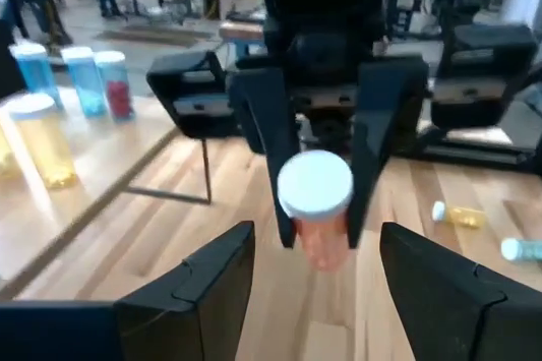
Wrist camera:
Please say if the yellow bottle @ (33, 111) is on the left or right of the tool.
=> left
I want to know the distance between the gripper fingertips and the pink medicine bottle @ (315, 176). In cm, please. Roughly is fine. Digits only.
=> 2
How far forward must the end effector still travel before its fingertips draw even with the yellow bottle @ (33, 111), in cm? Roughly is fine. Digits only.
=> 11
